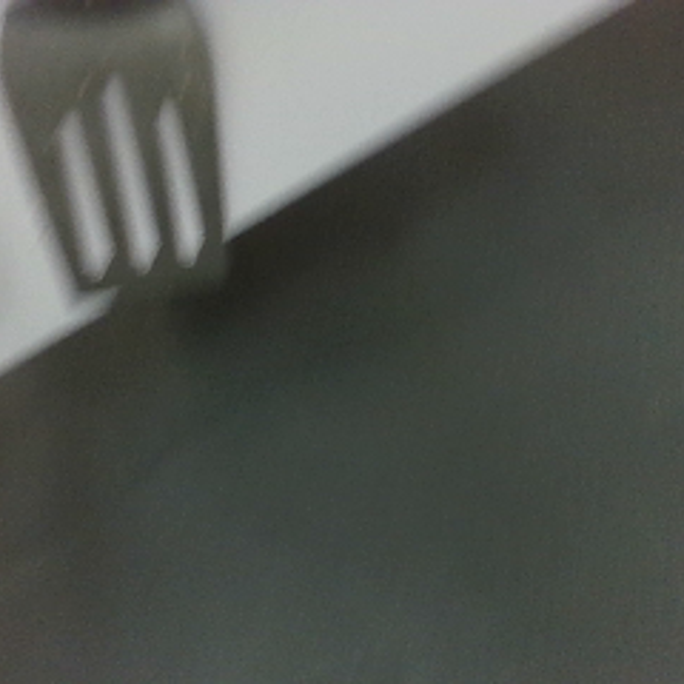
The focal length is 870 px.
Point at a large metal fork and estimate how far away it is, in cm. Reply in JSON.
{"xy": [109, 78], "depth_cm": 18.0}
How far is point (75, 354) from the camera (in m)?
0.45
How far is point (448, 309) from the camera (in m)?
0.37
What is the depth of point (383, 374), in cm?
36.5
